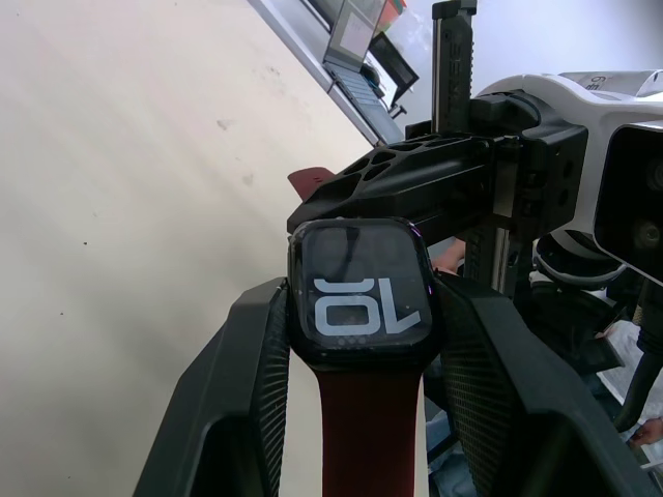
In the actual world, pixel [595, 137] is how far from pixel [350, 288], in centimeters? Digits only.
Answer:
9.1
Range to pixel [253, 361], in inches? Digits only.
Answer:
2.6
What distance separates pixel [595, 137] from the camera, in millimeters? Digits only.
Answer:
123
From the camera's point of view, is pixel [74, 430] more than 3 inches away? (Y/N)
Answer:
Y.
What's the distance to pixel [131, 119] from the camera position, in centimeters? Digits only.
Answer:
26.5
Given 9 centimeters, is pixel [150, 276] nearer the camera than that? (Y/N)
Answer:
N.
